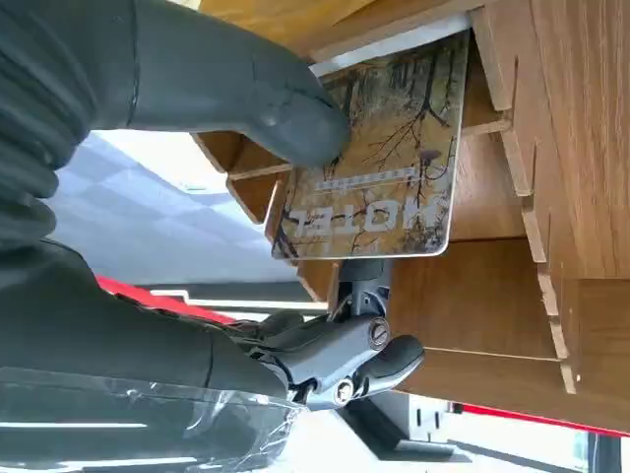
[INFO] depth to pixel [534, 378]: 201 mm
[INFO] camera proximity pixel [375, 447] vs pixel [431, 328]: pixel [431, 328]
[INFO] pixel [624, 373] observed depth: 177 mm
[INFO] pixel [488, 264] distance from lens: 215 mm
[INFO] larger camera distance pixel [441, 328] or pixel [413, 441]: pixel [413, 441]
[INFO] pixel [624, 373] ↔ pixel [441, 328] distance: 83 mm
